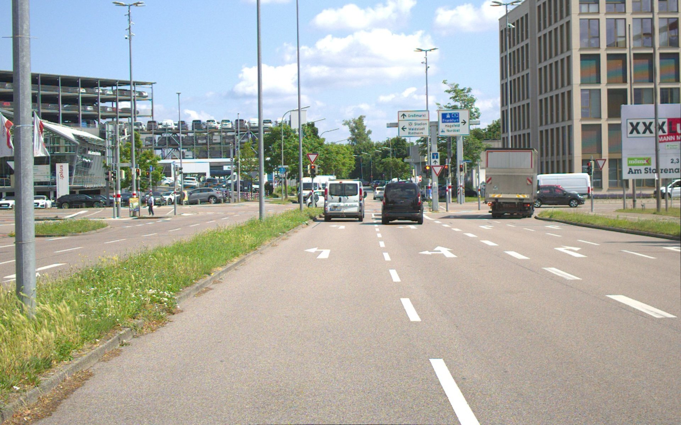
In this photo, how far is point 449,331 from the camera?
13.0m

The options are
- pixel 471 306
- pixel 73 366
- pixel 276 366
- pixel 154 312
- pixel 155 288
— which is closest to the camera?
pixel 73 366

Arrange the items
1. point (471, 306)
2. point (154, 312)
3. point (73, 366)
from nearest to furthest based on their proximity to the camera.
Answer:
point (73, 366) → point (154, 312) → point (471, 306)

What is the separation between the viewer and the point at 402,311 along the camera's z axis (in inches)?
597

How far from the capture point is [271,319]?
14148 mm

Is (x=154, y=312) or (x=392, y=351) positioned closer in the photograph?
(x=392, y=351)

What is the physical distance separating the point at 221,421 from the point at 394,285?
438 inches

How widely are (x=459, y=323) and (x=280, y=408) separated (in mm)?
5534

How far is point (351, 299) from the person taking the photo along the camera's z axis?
55.3 ft

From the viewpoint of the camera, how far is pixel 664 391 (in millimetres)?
9169

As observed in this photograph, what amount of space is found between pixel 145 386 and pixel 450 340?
3917 mm

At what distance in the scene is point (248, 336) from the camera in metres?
12.6

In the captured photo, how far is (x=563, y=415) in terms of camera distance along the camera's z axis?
8.23 meters

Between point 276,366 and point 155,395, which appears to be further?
point 276,366

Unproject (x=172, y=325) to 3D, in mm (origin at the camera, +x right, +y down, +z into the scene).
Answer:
(-1854, 1299, 13558)

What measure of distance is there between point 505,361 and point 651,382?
5.17ft

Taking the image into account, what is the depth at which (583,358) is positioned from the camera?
35.9 ft

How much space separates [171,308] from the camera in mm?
14383

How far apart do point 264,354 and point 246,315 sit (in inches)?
135

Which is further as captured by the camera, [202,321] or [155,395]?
[202,321]

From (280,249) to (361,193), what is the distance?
26990mm

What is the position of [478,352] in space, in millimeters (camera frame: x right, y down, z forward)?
(1306, 1336, 11300)

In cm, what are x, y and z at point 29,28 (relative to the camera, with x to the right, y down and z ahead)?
(-300, -174, 1180)
